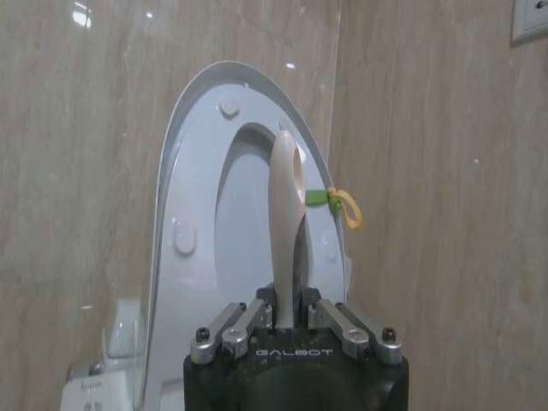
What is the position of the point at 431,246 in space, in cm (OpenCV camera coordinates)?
(39.6, 6.6, 69.7)

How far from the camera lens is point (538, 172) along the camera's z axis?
1.774 ft

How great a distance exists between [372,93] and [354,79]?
0.313 feet

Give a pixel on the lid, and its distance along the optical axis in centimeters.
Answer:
(193, 172), 42.0 centimeters

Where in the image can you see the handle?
(286,214)

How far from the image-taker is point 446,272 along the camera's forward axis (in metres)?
0.665

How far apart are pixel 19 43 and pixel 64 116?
11.1 centimetres

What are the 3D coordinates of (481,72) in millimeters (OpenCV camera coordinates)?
(478, -242, 633)

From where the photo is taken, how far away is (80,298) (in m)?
0.542

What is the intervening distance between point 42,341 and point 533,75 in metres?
1.029

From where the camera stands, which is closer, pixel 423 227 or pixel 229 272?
pixel 229 272

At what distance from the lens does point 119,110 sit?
1.915ft

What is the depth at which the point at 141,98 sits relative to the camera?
60.7 centimetres

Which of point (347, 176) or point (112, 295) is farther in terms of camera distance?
point (347, 176)

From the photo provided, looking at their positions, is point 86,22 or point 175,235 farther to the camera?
point 86,22

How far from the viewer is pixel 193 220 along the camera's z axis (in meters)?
0.402

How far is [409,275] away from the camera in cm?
73.8

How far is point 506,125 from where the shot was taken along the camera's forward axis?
0.589 meters

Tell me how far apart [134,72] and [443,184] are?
2.456ft
